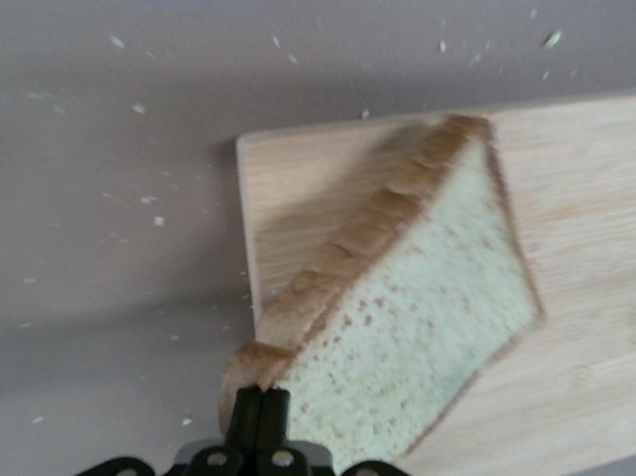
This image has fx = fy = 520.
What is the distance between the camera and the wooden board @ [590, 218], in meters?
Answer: Approx. 0.251 m.
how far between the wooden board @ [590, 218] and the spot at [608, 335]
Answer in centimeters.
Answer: Approx. 8.0 cm.
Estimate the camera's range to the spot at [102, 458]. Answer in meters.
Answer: Approx. 0.242 m.
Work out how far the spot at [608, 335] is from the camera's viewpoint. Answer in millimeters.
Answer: Approx. 289 mm.
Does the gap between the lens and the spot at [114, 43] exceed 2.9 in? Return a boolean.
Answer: True
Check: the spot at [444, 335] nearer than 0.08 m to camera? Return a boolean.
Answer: False
